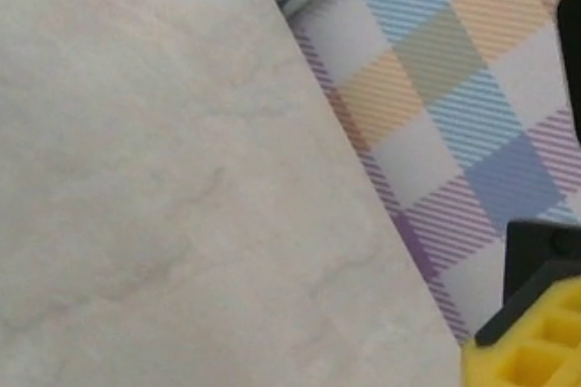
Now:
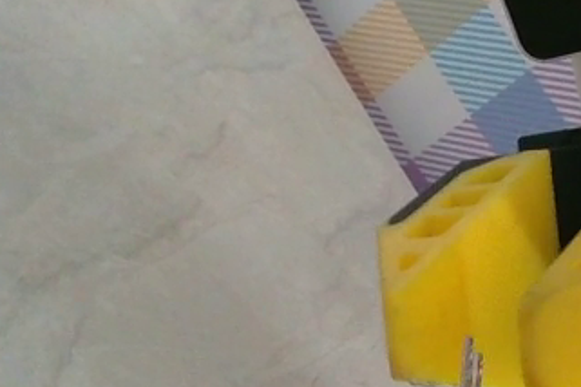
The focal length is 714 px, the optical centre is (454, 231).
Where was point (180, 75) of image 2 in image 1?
[180, 117]
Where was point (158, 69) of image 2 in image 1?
[159, 111]
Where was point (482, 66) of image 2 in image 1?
[477, 124]
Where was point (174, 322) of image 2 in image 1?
[156, 370]
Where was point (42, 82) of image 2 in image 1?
[44, 119]
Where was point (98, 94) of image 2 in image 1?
[98, 134]
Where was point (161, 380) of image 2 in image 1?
out of view
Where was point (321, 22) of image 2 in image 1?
[321, 69]
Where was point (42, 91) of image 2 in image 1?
[43, 129]
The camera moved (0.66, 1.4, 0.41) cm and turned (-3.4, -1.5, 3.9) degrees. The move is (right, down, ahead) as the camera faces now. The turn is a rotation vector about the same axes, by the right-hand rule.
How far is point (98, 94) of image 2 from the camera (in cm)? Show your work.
Same point in image 1: (98, 134)
Lens distortion: small
Corrected for the turn = (98, 134) rotated by (3.4, 1.5, -3.9) degrees = (111, 116)
Parallax in y = 116 - 94 = 22 px
Pixels from centre = 116 - 231 = -115 px
Depth = (focal length · move down - pixels from centre · move ahead) / parallax = (714 · 1.4 - (-115) · 0.41) / 22 = (999.6 - (-47.15)) / 22 = 1046.75 / 22 = 47.6 cm
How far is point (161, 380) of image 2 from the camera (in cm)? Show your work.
Same point in image 1: out of view, so can't triangulate
Depth ≈ 38.8 cm
